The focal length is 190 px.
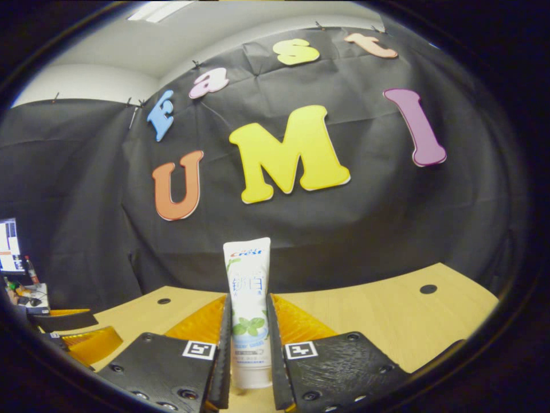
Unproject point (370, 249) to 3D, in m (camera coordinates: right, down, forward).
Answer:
(0.286, 0.137, 0.475)

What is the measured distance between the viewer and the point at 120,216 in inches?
30.15

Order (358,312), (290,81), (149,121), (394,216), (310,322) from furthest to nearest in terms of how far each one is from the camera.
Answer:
(149,121) > (290,81) > (394,216) > (358,312) > (310,322)

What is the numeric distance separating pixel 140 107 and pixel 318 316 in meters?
1.76

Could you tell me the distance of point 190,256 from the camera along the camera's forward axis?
61.7cm

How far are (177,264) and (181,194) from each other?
0.33 meters

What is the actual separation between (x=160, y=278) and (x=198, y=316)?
2.683 feet

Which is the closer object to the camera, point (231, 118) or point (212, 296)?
point (212, 296)

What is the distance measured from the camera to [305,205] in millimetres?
543

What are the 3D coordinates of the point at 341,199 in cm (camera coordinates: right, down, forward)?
(19.2, -2.2, 50.8)

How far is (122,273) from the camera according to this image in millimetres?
676

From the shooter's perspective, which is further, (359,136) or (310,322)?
(359,136)

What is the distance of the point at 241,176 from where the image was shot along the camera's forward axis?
0.62 meters

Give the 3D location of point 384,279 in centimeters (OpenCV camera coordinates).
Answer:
(35.5, 25.1, 46.1)

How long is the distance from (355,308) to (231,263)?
15.45 inches

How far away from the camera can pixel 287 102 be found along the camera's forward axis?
58.2 centimetres

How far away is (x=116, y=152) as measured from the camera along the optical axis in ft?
2.67

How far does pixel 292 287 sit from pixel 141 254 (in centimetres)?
75.6

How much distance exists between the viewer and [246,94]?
0.64m

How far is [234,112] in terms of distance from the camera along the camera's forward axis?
2.156ft

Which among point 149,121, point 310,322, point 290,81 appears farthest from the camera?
point 149,121

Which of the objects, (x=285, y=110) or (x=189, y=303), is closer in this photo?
(x=189, y=303)

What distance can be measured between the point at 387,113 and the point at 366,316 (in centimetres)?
64.3
